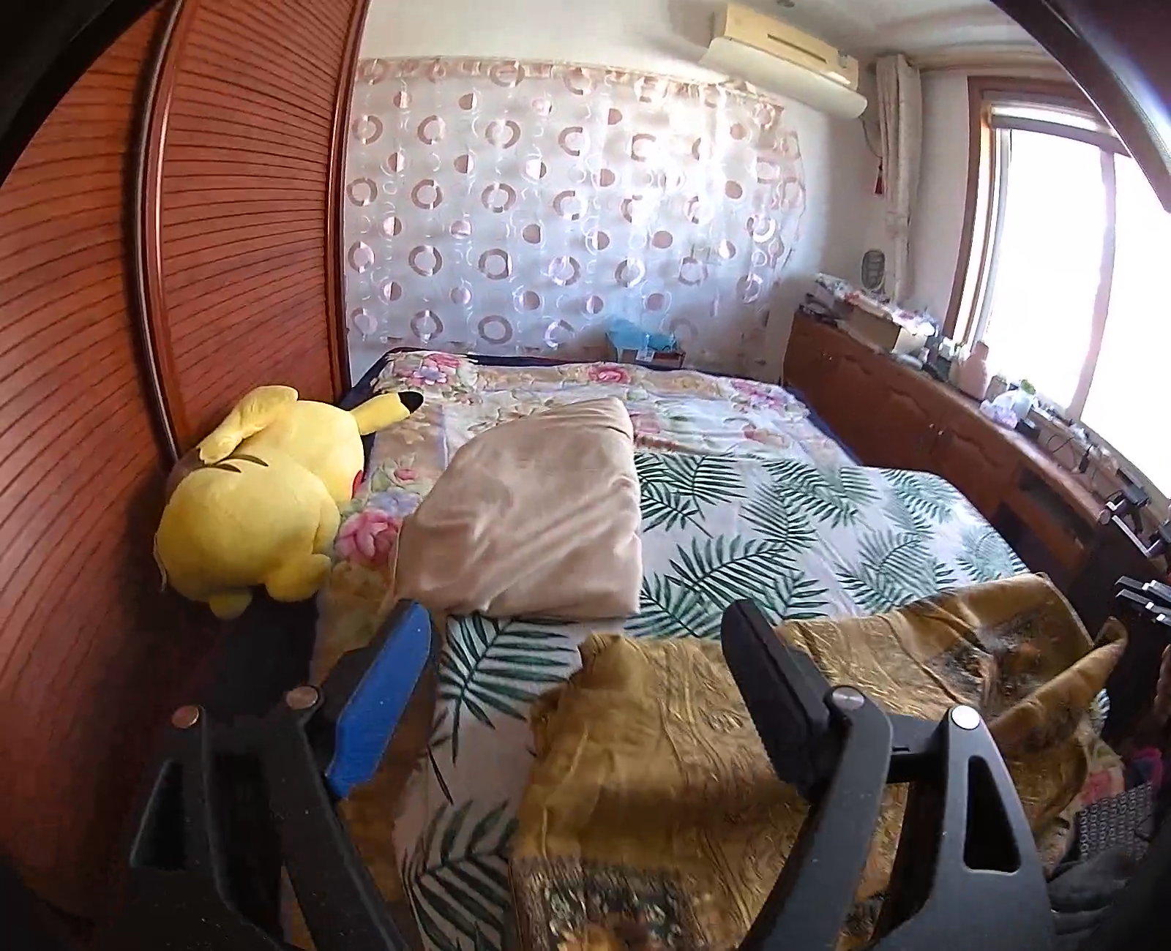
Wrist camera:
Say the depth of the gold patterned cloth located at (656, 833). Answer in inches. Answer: Roughly 5 inches.
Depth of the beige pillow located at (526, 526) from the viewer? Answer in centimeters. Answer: Close to 31 centimeters.
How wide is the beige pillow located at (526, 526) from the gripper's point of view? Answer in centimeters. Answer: About 16 centimeters.
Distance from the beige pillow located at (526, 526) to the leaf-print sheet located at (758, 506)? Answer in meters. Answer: approx 0.23 meters
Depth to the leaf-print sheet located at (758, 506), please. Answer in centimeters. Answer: Somewhere near 41 centimeters.
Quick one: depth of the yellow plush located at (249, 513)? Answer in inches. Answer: Around 16 inches.
